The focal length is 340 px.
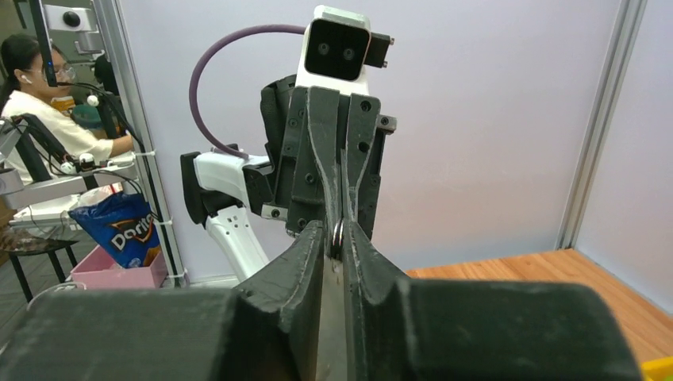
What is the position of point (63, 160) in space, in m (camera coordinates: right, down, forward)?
(-0.849, -0.088, 1.059)

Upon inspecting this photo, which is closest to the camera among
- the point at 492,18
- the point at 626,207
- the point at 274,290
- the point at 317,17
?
the point at 274,290

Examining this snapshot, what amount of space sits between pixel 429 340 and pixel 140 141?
752 millimetres

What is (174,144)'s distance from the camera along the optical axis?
693 mm

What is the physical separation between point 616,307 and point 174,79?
39.27 inches

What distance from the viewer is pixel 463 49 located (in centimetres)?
70.9

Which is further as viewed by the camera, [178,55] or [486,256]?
[486,256]

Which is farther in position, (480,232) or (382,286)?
(480,232)

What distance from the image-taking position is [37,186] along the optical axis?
1.973ft

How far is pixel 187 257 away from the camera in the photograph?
800mm

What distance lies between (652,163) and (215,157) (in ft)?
2.83

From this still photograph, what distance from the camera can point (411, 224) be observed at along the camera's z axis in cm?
85.4

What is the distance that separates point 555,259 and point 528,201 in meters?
0.16

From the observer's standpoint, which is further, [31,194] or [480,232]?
[480,232]

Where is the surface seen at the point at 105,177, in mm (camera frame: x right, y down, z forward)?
(-444, -22, 658)

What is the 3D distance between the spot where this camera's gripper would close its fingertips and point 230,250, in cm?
42.2

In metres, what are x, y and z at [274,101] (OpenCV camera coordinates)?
(-0.054, -0.080, 0.315)

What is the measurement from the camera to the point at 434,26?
2.242 feet

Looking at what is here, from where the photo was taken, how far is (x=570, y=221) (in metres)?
0.90

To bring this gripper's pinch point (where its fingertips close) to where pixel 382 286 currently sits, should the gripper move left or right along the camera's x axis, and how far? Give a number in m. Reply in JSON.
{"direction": "right", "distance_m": 0.017}

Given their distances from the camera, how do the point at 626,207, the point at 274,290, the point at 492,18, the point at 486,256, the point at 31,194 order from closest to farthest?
the point at 274,290 → the point at 31,194 → the point at 492,18 → the point at 626,207 → the point at 486,256

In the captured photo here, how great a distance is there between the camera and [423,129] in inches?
30.08

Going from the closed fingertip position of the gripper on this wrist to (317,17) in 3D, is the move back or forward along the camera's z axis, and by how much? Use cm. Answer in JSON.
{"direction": "forward", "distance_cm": 7.6}

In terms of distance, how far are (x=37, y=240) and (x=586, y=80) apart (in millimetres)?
1887

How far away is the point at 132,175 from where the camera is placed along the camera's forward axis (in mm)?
685

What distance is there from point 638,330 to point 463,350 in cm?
87.5

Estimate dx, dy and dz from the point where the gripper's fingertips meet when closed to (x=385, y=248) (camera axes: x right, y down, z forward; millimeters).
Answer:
(139, 133, 720)
